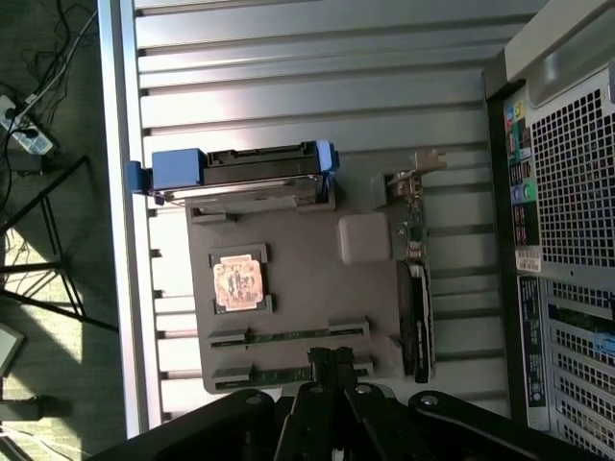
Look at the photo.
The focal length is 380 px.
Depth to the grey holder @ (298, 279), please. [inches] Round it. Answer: 14 in.
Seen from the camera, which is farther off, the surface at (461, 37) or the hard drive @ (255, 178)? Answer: The surface at (461, 37).
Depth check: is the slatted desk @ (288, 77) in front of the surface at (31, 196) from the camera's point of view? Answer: Yes.
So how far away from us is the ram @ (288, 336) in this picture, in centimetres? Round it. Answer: 34 cm.
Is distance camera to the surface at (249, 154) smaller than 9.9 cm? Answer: No.
